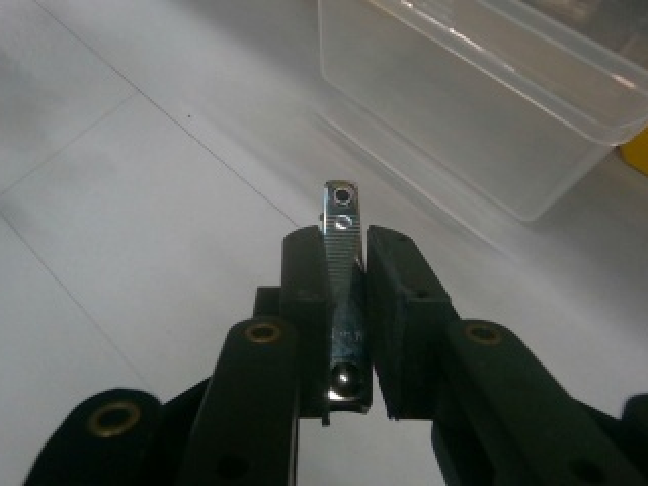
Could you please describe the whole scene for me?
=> A black gripper has its two jaws on either side of a silver nail clipper above a pale surface marked with thin dark lines. A clear plastic container sits at the upper right, with a bit of something yellow just beyond it at the edge of the view.
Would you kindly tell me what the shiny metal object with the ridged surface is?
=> It is a nail clipper.
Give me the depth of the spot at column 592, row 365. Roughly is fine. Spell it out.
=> Eighteen centimetres.
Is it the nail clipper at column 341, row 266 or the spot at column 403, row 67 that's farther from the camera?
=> The spot at column 403, row 67.
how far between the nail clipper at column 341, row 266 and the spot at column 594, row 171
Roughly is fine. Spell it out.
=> Eighteen centimetres.
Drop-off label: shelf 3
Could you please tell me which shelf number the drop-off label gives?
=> The drop-off label gives shelf 3.
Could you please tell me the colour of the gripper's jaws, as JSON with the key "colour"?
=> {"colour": "black"}
